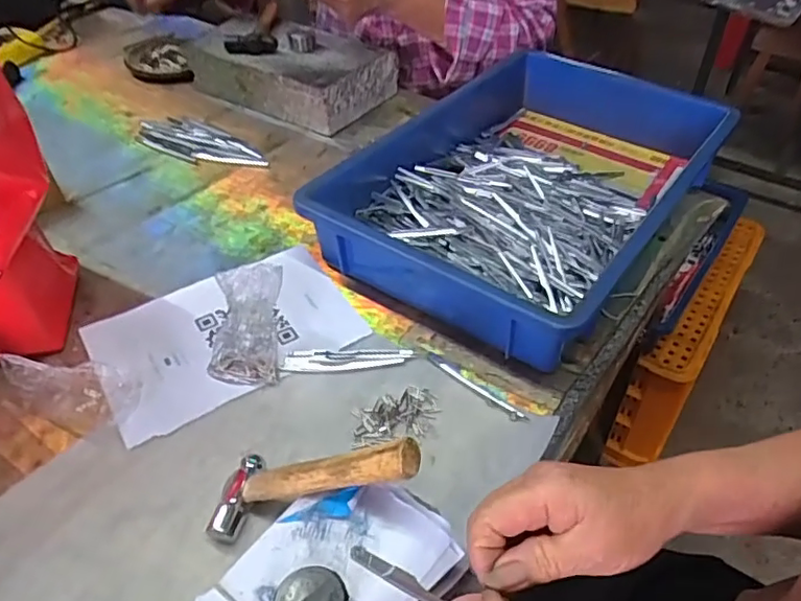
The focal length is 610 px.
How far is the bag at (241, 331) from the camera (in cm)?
50.3
